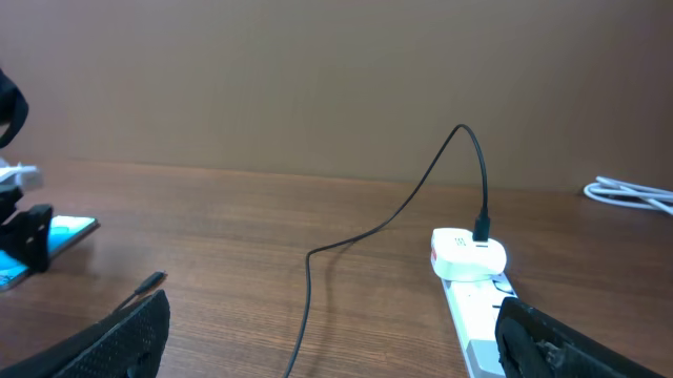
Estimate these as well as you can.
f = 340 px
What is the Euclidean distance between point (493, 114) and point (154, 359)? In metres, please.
The vector from point (493, 114) to point (154, 359) has a length of 0.580 m.
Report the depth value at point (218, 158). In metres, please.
As far as I can tell, point (218, 158) is 0.673 m from the camera.
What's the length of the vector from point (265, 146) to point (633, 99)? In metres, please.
The actual distance between point (265, 146) and point (633, 99) is close to 0.599 m.
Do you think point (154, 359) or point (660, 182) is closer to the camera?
In the comparison between point (154, 359) and point (660, 182), the closer to the camera is point (154, 359).
